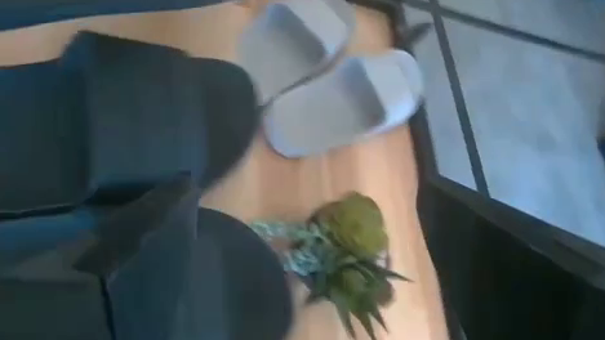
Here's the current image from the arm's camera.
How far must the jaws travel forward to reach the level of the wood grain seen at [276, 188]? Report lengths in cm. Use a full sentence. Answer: The axial distance from the jaws to the wood grain seen at [276, 188] is 33.3 centimetres.
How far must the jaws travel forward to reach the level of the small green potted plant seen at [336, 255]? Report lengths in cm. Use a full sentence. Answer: The axial distance from the jaws to the small green potted plant seen at [336, 255] is 23.1 centimetres.
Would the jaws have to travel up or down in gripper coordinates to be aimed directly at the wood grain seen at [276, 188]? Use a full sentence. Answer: To aim directly at the wood grain seen at [276, 188], the end effector must shift, in its own frame, down.
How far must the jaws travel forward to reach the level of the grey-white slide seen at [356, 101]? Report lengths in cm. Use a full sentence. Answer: The axial distance from the jaws to the grey-white slide seen at [356, 101] is 42.3 centimetres.
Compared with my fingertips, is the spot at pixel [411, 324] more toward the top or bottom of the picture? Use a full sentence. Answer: The spot at pixel [411, 324] is closer to the bottom edge than the fingertips.
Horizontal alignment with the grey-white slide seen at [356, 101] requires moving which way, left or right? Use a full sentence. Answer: Relative to my fingers, the grey-white slide seen at [356, 101] is on my right.
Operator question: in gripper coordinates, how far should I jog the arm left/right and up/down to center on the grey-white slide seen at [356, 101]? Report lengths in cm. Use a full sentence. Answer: To line the gripper up with the grey-white slide seen at [356, 101] in its own frame, it should move 10.5 centimetres to the right and 9.8 centimetres down.
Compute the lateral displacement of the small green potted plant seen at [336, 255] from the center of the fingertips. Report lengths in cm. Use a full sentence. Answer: Lining my fingers up with the small green potted plant seen at [336, 255] takes a sideways move of 5.4 centimetres to the right.
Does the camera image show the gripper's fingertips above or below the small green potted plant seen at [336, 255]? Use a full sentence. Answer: In the camera image, the gripper's fingertips are above the small green potted plant seen at [336, 255].
